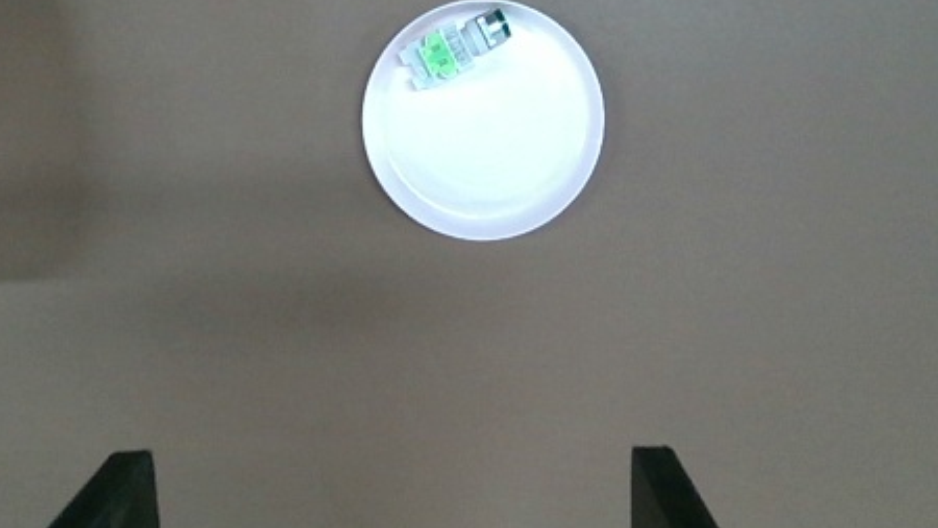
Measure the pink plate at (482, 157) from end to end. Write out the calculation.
True size ≈ 18.8 cm
Endpoints: (361, 121), (605, 121)
Size in pixels = 605 - 361 = 244 px
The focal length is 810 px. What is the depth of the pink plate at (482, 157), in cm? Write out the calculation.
Depth = focal length * true size / size in pixels = 810 * 18.8 / 244 = 62.4 cm
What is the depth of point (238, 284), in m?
0.65
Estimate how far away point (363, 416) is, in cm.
66.6
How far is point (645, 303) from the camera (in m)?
0.65
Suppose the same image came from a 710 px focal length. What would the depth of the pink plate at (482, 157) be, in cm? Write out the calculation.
Depth = focal length * true size / size in pixels = 710 * 18.8 / 244 = 54.7 cm
